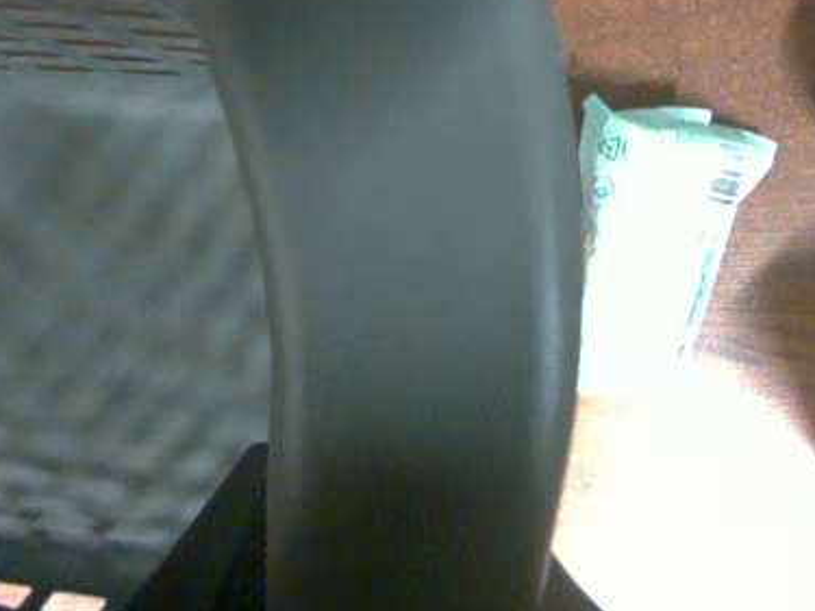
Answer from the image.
| range to the pale mint packet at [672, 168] from gripper tips | 21.8cm |
